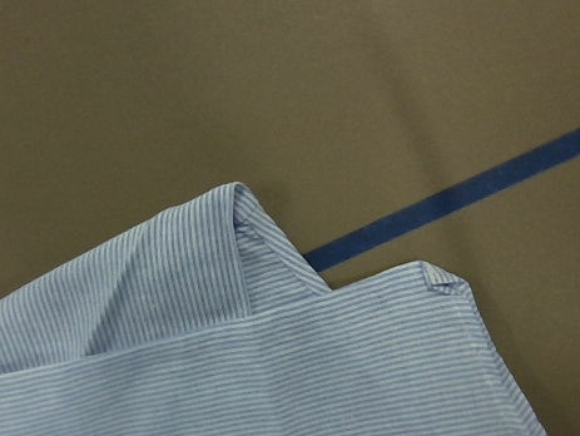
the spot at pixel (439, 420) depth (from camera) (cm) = 22.7
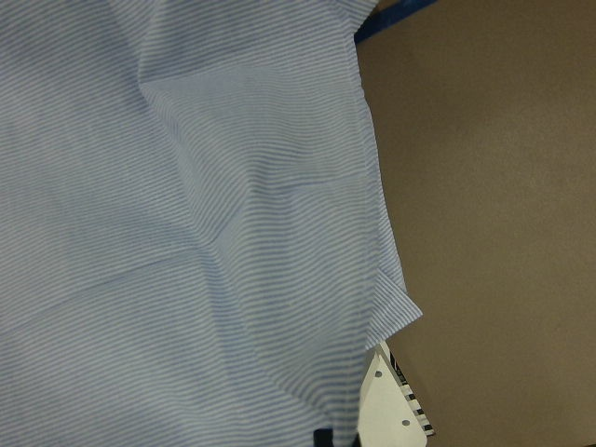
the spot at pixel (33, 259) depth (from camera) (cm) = 23.9
